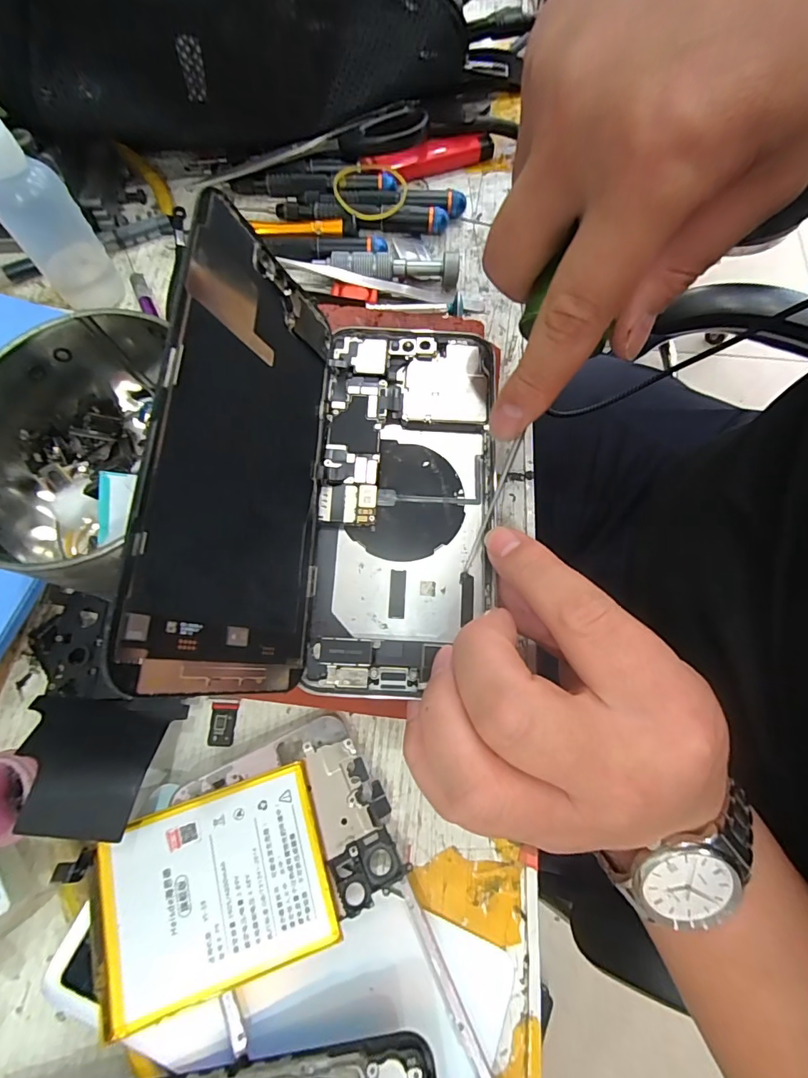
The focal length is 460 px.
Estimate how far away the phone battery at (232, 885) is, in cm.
16.5
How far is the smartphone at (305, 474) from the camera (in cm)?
16.2
